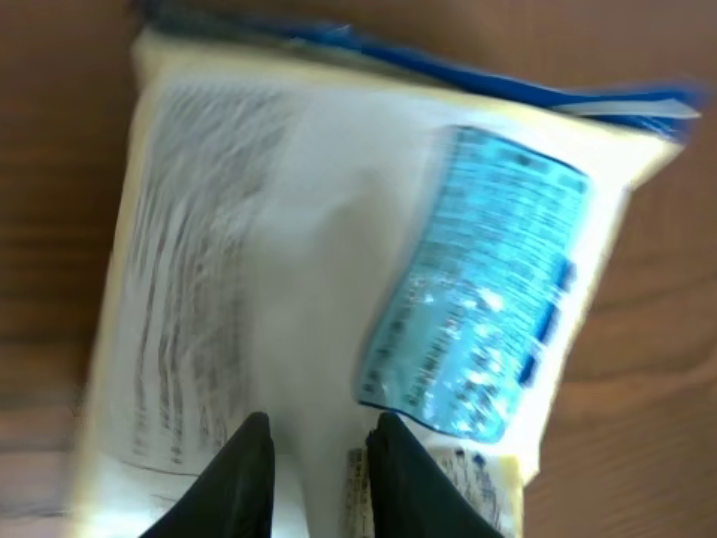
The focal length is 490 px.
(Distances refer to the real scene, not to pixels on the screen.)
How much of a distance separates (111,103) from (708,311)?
0.272 meters

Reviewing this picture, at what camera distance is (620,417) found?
0.710 ft

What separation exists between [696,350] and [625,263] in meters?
0.063

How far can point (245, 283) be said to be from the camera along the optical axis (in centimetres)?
13.3

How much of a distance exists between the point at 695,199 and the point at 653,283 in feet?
0.168

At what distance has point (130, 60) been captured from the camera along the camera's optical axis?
132 millimetres

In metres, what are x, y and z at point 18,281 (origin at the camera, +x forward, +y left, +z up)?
(0.118, 0.088, -0.003)

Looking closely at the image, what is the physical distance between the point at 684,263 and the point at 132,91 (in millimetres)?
246

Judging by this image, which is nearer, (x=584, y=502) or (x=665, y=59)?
(x=584, y=502)

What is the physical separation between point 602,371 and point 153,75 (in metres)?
0.204

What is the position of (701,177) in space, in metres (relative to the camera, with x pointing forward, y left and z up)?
(0.247, -0.164, 0.044)

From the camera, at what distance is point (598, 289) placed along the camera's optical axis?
0.696ft

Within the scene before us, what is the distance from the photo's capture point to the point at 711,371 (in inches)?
9.67

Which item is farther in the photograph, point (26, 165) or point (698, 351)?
point (698, 351)

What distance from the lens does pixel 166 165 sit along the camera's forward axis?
0.129 meters

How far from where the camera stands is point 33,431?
119 millimetres

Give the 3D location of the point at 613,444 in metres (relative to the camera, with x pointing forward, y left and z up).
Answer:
(0.214, -0.107, -0.075)

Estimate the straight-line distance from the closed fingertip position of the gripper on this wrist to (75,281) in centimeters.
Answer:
7.9

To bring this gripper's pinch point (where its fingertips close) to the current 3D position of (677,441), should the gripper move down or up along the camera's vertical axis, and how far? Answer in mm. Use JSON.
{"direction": "down", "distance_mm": 45}

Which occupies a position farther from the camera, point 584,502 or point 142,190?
point 584,502

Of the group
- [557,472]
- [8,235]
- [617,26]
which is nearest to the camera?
[8,235]

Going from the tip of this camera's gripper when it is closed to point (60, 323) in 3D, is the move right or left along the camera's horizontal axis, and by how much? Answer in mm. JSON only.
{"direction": "left", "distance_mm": 70}

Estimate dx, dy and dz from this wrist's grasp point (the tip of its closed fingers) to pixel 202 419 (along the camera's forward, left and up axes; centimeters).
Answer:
(2.9, 3.2, -0.6)

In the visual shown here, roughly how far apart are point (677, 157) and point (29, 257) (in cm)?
26.8

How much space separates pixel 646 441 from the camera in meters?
0.223

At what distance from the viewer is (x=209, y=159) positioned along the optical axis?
5.23 inches

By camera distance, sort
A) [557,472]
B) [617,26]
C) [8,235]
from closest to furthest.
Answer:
[8,235] < [557,472] < [617,26]
